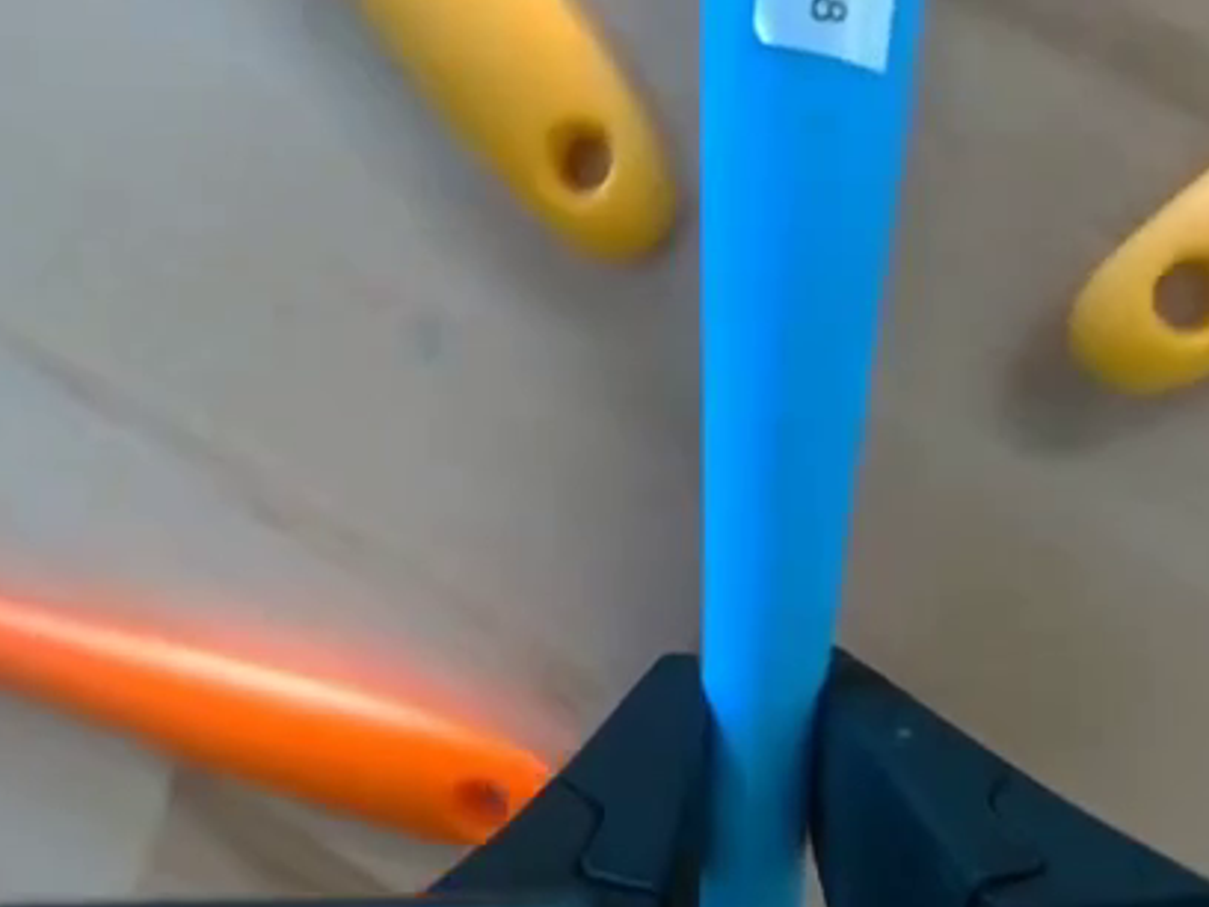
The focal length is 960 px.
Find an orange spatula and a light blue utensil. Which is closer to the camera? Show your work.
Orange spatula: pixel (312, 736), depth ≈ 10.3 cm
Light blue utensil: pixel (780, 330), depth ≈ 7.3 cm
Compare the depths: 7.3 < 10.3
Answer: light blue utensil
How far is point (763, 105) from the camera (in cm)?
6.7
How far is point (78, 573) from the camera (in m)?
0.107
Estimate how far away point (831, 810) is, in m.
0.088
